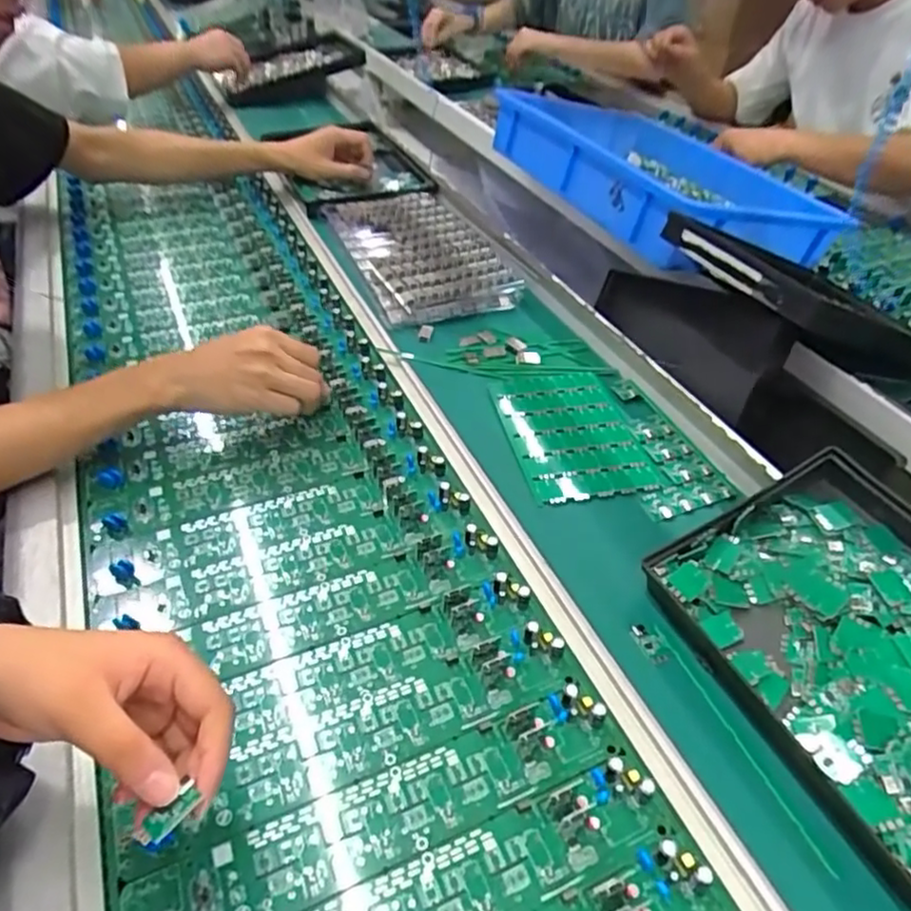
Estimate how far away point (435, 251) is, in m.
0.81
